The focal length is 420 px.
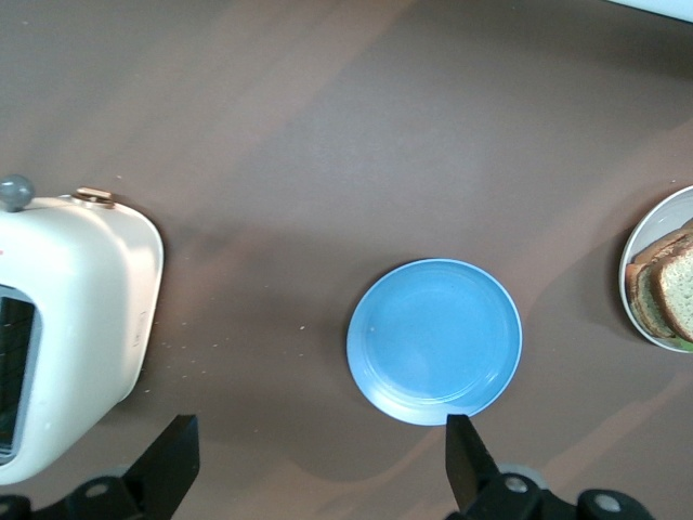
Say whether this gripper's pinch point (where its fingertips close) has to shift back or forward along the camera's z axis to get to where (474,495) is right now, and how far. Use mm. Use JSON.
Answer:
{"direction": "back", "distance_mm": 50}

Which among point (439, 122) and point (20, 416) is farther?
point (439, 122)

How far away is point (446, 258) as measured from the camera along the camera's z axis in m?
0.47

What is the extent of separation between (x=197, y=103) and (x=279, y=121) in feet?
0.29

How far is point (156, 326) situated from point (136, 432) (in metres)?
0.14

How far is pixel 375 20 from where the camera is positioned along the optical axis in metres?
0.43

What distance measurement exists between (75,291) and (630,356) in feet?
1.97

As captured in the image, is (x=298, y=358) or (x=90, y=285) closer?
(x=90, y=285)

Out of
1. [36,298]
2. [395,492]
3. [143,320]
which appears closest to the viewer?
[36,298]

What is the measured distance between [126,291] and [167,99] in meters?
0.21

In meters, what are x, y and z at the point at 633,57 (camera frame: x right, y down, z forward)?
(0.308, -0.225, 0.452)

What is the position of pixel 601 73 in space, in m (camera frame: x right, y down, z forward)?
(0.274, -0.209, 0.454)

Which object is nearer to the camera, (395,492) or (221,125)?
(221,125)

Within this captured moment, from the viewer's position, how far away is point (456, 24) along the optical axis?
0.44 m

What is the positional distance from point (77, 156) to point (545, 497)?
513 millimetres

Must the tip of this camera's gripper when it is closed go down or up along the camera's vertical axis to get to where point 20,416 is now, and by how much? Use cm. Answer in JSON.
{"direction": "down", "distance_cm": 5.7}

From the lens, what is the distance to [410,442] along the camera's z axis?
0.53 meters

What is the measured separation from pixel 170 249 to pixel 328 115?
0.23 meters

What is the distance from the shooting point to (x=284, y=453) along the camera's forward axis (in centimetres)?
52.0

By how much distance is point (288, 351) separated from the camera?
496 mm

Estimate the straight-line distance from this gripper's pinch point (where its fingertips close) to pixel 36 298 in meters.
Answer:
0.27

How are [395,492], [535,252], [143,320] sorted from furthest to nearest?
1. [395,492]
2. [535,252]
3. [143,320]

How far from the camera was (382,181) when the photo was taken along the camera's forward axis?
1.526ft

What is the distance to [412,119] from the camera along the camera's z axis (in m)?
0.45

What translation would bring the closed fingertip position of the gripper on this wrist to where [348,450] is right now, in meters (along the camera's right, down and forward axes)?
(0.008, 0.170, 0.359)

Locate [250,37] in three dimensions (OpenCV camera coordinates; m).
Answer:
(-0.103, -0.236, 0.432)

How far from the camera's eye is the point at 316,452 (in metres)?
0.52
